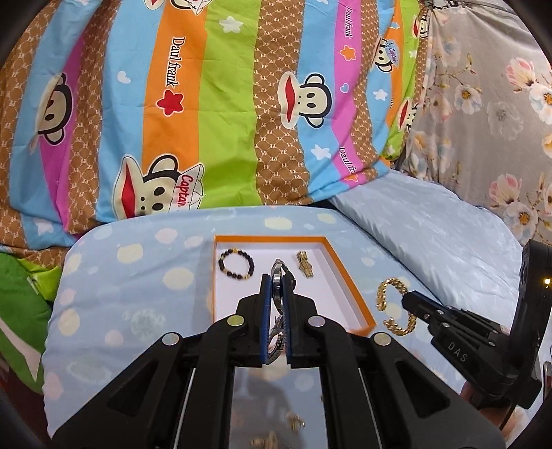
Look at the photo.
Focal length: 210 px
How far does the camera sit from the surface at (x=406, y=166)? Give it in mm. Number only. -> 1052
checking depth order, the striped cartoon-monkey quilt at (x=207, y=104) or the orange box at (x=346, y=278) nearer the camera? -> orange box
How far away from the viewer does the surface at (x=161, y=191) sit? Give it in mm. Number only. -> 412
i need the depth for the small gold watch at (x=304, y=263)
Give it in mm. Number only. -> 365
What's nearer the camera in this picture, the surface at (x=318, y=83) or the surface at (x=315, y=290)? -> surface at (x=315, y=290)
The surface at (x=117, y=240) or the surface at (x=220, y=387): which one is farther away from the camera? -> surface at (x=117, y=240)
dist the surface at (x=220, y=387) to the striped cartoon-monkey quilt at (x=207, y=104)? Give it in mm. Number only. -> 544
